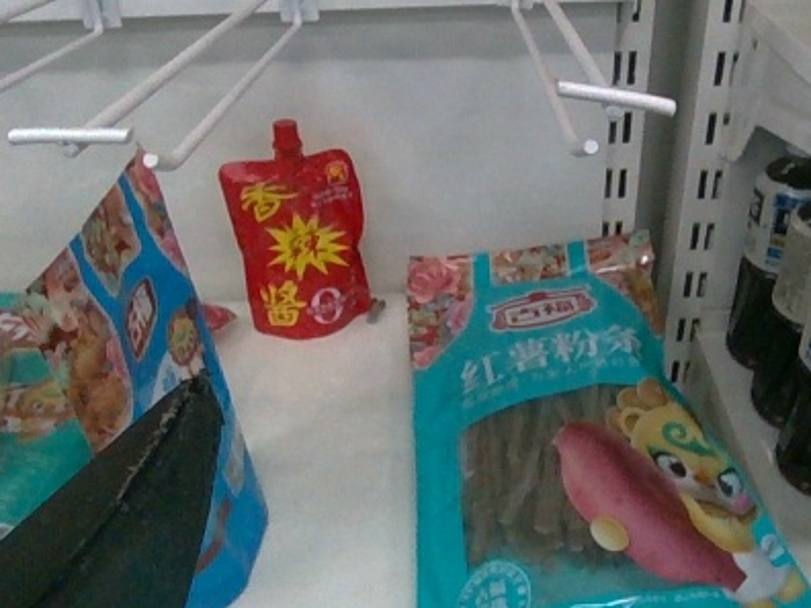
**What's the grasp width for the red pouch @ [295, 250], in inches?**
approximately 3.7 inches

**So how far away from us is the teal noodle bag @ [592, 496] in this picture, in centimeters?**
approximately 44.5 centimeters

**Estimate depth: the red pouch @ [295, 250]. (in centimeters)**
approximately 61.9 centimeters

